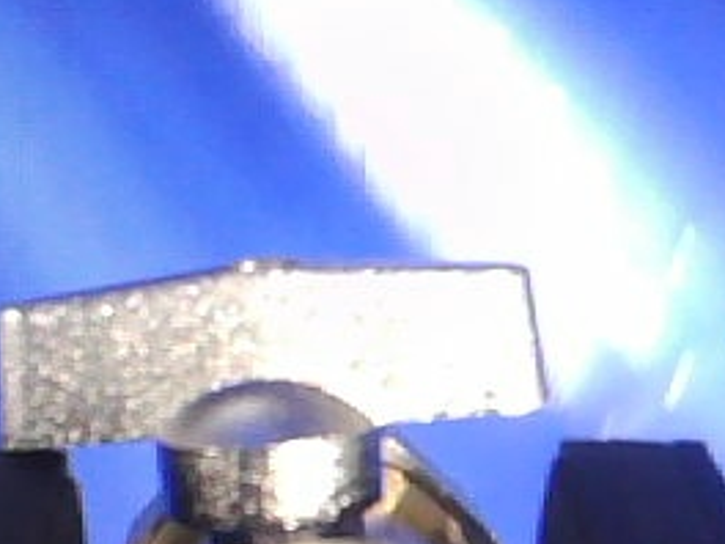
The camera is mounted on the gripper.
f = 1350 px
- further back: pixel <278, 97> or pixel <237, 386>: pixel <278, 97>
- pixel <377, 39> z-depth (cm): 34.7
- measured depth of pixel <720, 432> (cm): 33.0
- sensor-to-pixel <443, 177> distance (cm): 33.4
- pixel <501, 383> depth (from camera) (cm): 12.0
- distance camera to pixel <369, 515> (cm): 10.6
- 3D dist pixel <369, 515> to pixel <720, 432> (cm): 24.0
